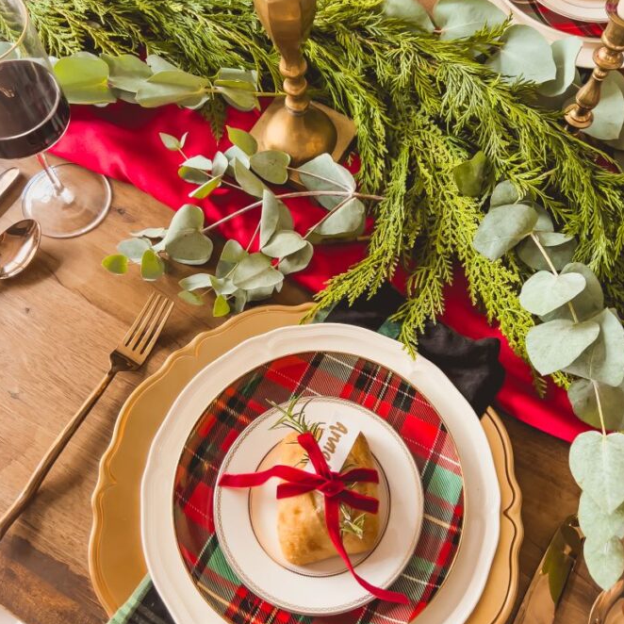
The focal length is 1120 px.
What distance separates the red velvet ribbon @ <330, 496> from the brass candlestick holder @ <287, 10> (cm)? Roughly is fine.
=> 35
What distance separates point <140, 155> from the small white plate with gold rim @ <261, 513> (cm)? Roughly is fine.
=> 35
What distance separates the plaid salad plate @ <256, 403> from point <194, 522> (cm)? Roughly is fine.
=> 10
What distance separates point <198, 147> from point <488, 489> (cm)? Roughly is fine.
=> 40
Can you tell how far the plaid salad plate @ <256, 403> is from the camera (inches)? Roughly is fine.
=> 34
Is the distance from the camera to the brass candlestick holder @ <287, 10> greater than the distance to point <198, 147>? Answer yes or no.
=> No.
